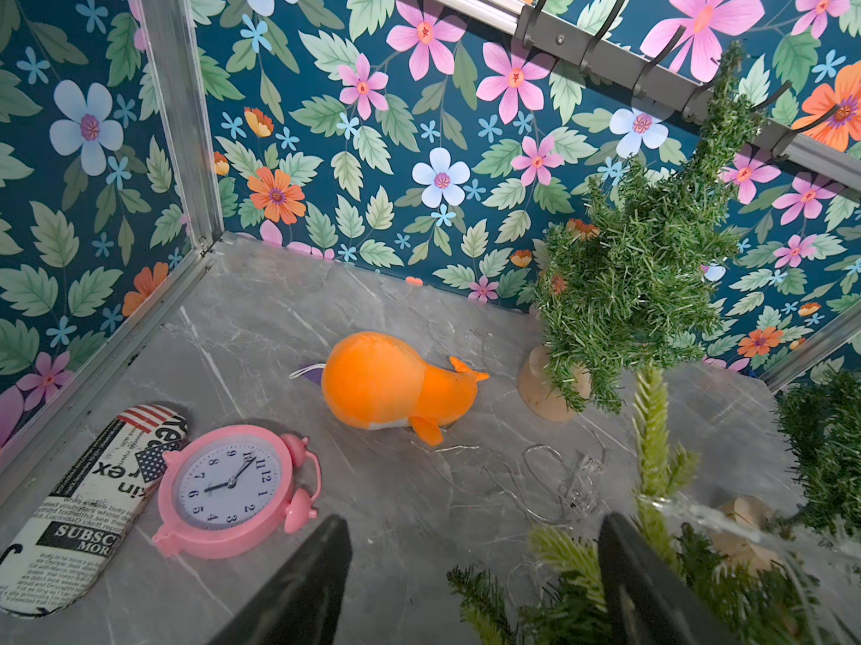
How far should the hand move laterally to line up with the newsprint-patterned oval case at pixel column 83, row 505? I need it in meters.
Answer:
From here, 0.322 meters left.
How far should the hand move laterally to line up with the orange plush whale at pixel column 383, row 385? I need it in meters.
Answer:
From here, 0.108 meters left.
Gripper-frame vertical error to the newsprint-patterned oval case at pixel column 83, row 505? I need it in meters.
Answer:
Shift 0.168 meters down.
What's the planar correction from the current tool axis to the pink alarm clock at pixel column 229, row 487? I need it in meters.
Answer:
Move 0.231 meters left and 0.190 meters down.
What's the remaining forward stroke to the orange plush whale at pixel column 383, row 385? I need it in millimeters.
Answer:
Something like 270 millimeters.
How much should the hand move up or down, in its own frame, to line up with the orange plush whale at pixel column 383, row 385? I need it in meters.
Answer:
The gripper should go 0.150 meters down.
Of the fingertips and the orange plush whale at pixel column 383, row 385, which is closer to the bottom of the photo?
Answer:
The fingertips are nearer the bottom of the photo than the orange plush whale at pixel column 383, row 385.
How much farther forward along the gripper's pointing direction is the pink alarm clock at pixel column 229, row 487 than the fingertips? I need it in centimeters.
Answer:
Approx. 17.6 centimeters.
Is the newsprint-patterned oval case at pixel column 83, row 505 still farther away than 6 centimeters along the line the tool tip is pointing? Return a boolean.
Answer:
true
